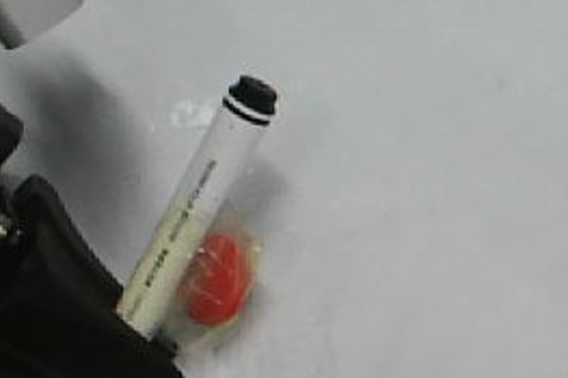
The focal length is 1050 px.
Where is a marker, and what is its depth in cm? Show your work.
Pixel: (242, 115)
Edge pixels: (131, 324), (261, 83)
Size in pixels = √((261 - 131)² + (324 - 83)²) = 274 px
True size ≈ 8.4 cm
Distance from the camera = focal length × true size / size in pixels = 1050 × 8.4 / 274 = 32.2 cm
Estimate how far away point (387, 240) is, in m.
0.335
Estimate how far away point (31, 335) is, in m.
0.304
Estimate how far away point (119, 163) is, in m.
0.379
